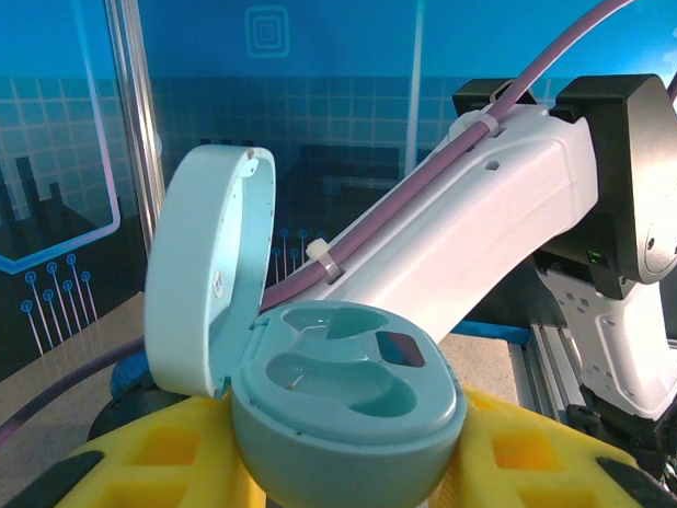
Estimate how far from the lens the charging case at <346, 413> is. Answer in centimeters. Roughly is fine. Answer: about 7 cm
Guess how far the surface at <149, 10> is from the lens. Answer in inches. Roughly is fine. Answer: about 28 in
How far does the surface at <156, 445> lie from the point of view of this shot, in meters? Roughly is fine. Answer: about 0.07 m
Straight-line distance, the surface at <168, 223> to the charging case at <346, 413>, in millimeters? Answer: about 40 mm
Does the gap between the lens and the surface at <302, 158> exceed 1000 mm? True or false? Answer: false
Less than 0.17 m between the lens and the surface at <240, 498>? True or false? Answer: true
